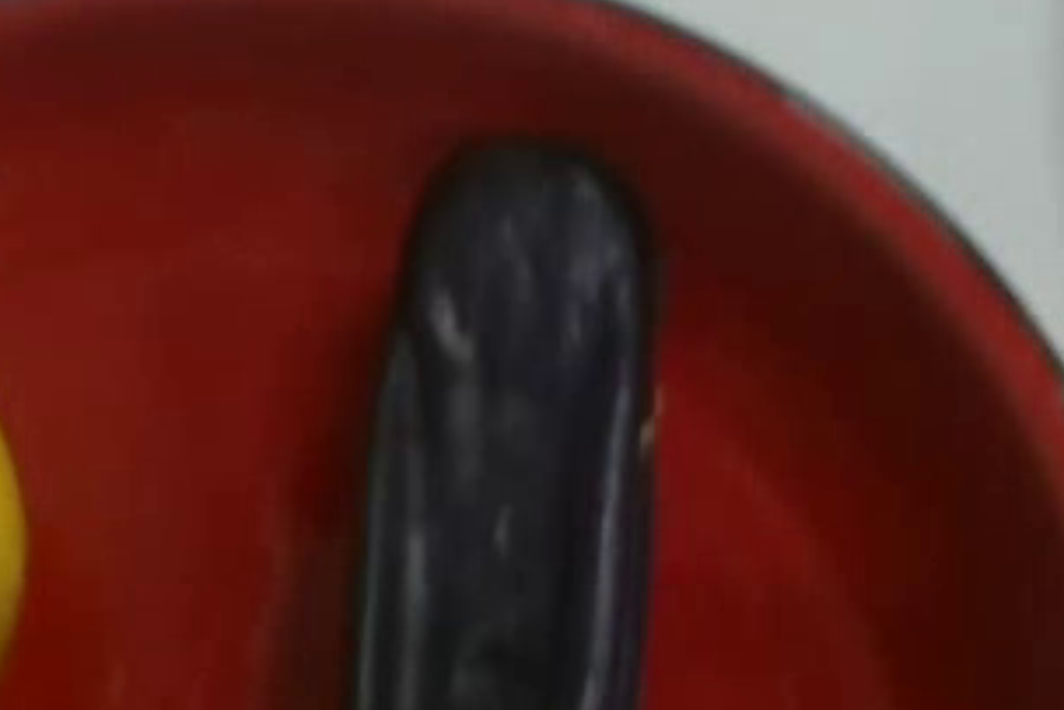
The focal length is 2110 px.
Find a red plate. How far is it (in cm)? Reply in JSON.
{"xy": [131, 180], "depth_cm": 31.9}
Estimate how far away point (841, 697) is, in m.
0.29
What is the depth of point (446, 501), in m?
0.26
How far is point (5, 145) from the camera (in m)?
0.32
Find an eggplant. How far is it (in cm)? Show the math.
Location: (509, 473)
Edges: (354, 670), (633, 695)
Size in pixels = √((633 − 354)² + (695 − 670)²) = 280 px
True size ≈ 3.4 cm
Distance = focal length × true size / size in pixels = 2110 × 3.4 / 280 = 25.6 cm
